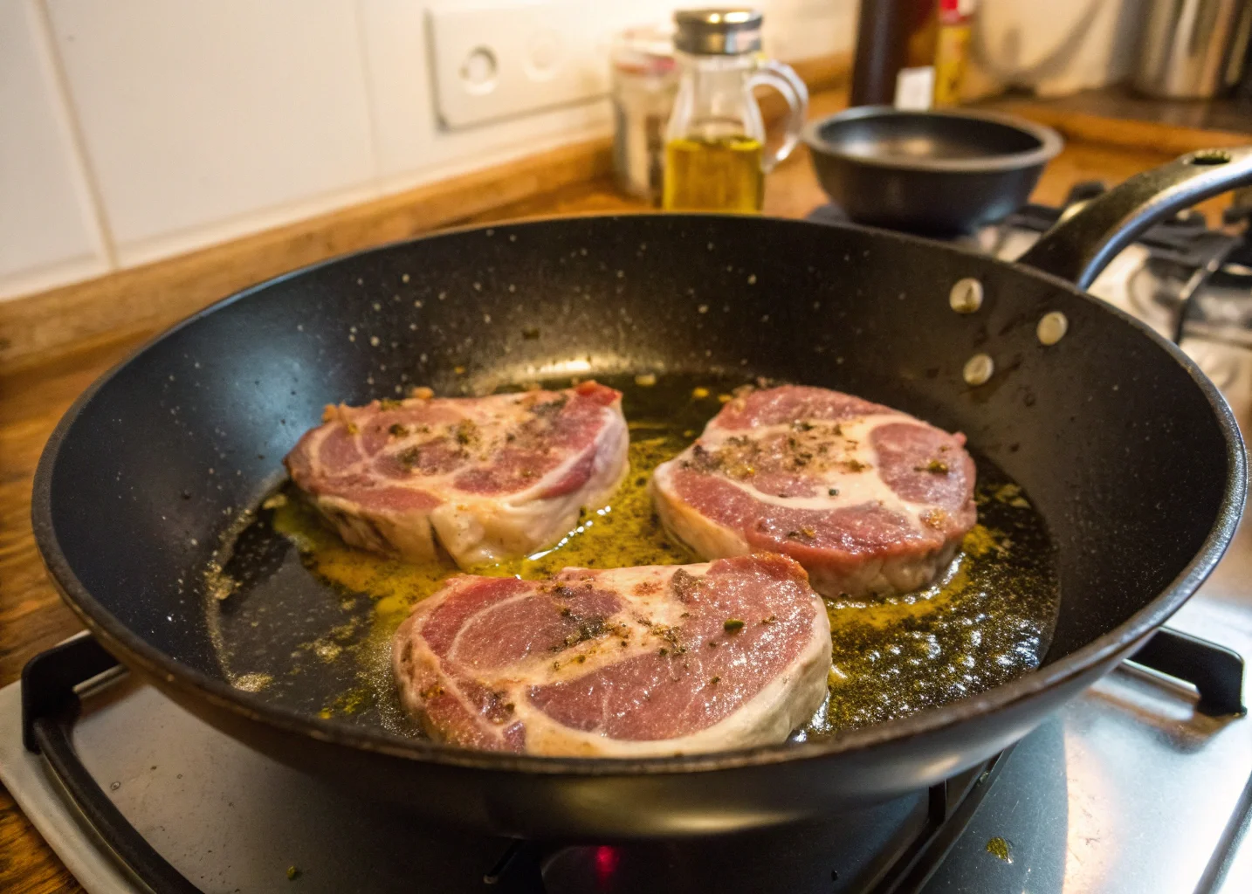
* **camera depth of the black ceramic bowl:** 71.6 cm
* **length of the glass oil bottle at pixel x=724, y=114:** 11.9 cm
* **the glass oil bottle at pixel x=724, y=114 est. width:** 7.6 cm
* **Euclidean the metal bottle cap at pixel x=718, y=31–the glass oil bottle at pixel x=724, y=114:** 6.4 cm
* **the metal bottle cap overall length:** 4.8 cm
